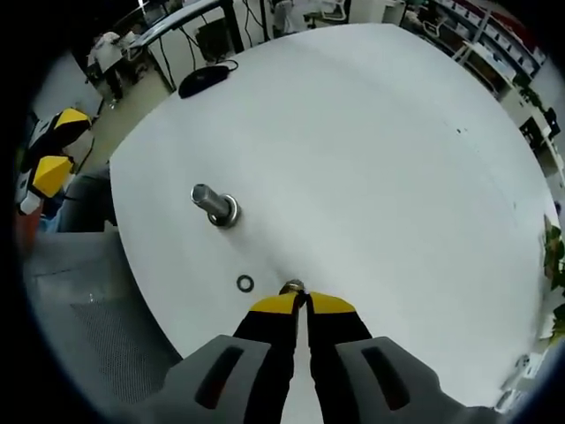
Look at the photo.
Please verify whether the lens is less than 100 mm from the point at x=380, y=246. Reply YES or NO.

NO

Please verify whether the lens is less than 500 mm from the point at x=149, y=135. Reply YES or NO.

YES

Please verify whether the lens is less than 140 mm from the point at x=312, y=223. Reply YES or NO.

NO

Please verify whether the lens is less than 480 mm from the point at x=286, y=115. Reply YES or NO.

YES

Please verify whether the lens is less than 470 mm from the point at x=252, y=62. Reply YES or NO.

YES

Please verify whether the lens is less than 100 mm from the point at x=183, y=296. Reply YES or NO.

NO

